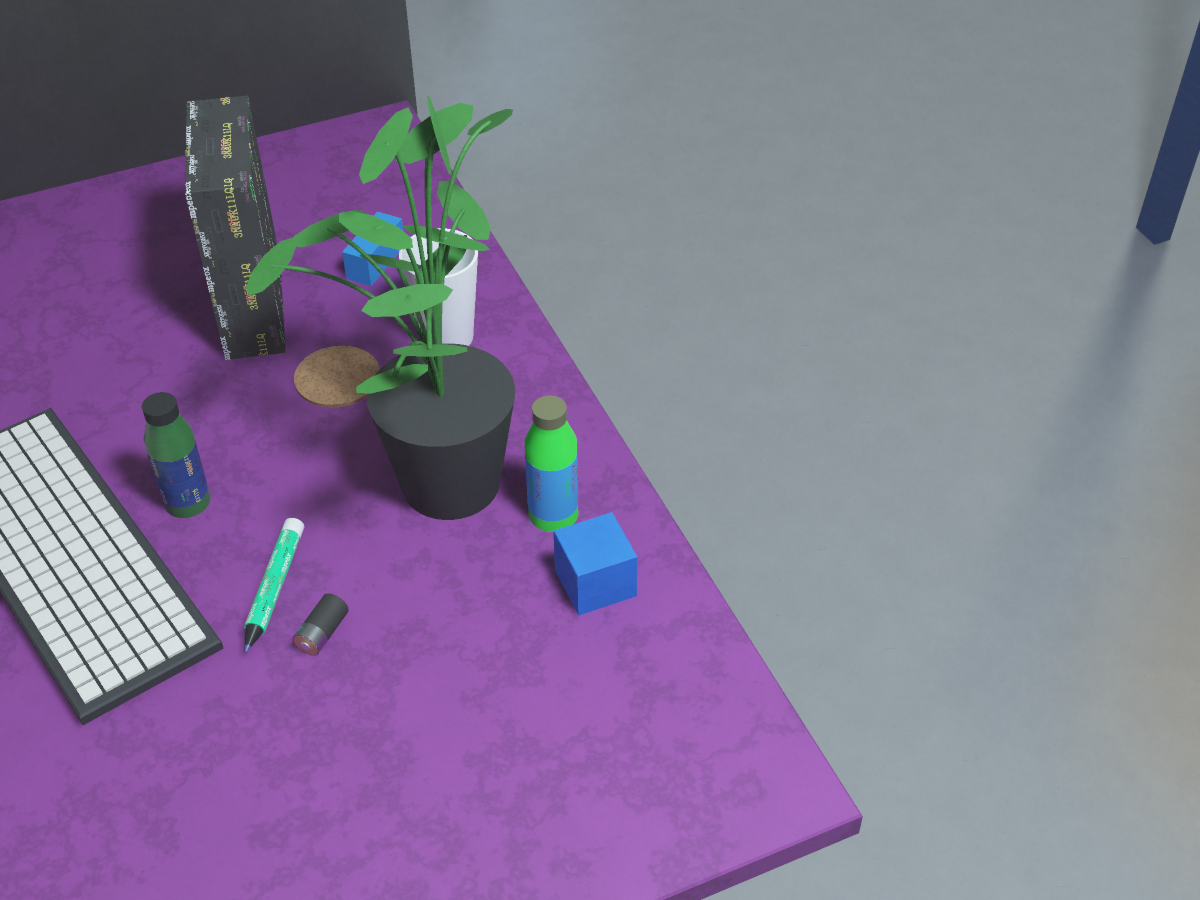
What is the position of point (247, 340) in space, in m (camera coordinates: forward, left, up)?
(1.584, 0.358, 0.111)

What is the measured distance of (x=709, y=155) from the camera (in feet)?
9.532

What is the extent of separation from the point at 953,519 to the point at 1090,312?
54.6cm

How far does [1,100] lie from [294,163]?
12.79 inches

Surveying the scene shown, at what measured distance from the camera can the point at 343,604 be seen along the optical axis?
135.3 cm

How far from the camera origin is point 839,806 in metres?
1.237

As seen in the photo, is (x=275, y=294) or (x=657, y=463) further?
(x=657, y=463)

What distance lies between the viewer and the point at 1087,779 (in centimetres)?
198.0

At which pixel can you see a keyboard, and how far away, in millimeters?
(87,576), 1380 millimeters

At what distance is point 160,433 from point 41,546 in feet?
0.511

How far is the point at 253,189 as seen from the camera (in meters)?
1.467

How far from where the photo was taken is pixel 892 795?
1965mm

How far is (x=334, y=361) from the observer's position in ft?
5.216

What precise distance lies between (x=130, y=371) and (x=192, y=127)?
258mm

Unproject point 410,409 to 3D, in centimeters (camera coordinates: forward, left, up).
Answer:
(137.8, 16.8, 3.6)

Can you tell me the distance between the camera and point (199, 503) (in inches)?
56.92

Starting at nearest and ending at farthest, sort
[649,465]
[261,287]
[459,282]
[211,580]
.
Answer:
[261,287]
[211,580]
[459,282]
[649,465]

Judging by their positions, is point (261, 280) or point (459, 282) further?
point (459, 282)
